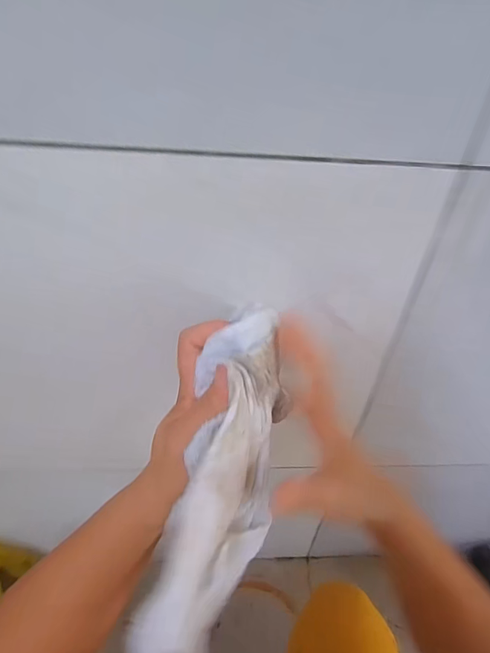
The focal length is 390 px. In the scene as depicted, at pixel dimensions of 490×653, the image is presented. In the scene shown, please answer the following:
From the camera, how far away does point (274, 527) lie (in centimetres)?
79.7

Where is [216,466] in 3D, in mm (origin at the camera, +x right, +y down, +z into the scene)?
(-15, 75, 199)

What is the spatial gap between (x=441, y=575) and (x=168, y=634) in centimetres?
20.6

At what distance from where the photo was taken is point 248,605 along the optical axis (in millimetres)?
713

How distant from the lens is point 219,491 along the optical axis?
0.200m

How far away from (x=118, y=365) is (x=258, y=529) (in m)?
0.393

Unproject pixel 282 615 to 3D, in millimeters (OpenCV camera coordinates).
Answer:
(75, 583, 701)

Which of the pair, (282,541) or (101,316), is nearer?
(101,316)

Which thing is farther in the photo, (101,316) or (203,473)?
(101,316)

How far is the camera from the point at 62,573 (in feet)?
0.813

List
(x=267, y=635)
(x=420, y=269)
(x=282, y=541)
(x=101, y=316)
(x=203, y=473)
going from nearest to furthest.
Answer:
1. (x=203, y=473)
2. (x=420, y=269)
3. (x=101, y=316)
4. (x=267, y=635)
5. (x=282, y=541)

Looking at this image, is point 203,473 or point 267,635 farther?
point 267,635

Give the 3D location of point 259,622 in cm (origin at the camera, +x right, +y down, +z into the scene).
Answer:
(2.8, 59.1, 69.6)

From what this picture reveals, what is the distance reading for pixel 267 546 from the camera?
0.787m

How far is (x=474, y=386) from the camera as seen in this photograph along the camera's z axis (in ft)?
5.760

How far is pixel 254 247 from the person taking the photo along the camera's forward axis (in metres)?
0.589

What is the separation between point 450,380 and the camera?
1.895 meters

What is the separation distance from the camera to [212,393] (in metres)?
0.234

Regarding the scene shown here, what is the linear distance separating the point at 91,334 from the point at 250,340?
412mm

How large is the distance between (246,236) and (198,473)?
1.447 feet

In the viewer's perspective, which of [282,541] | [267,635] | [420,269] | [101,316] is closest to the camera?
[420,269]

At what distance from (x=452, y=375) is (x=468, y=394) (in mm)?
148

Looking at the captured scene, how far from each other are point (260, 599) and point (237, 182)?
766mm
